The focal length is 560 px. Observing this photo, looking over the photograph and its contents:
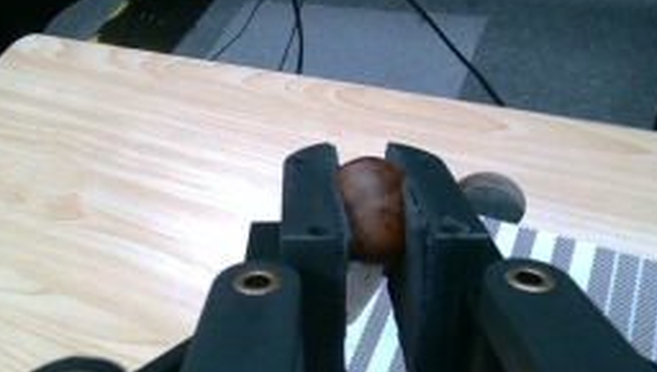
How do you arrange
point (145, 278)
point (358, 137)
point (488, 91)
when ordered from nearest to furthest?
point (145, 278) < point (358, 137) < point (488, 91)

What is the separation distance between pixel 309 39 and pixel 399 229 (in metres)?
1.46

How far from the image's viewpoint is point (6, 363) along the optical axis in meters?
0.38

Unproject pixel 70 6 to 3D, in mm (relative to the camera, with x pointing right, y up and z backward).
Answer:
(-743, 517, -1546)

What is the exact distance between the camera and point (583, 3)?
4.471 feet

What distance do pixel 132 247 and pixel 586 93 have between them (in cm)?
109.0

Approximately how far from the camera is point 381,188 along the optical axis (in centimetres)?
9.5

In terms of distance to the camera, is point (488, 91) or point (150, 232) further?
point (488, 91)

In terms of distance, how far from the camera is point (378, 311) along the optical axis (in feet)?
1.14

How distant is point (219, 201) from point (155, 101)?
14.2 centimetres

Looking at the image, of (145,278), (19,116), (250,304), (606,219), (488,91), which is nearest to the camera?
(250,304)

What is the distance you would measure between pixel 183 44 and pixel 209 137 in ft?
4.08

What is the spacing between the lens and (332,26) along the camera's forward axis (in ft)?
4.95

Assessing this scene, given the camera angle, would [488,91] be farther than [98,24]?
No

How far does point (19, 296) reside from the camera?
0.41m

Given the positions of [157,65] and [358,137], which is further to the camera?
[157,65]

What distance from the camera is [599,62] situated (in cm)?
125.2

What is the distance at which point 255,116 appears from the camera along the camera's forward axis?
46.4 centimetres

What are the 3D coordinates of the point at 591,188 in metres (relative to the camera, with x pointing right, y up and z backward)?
(0.170, -0.001, -0.366)

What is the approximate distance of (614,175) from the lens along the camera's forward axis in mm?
368

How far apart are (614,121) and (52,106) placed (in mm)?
1065

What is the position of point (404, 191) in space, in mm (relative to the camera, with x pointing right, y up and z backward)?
(13, -1, -94)

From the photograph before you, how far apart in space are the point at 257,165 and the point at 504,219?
0.18 meters
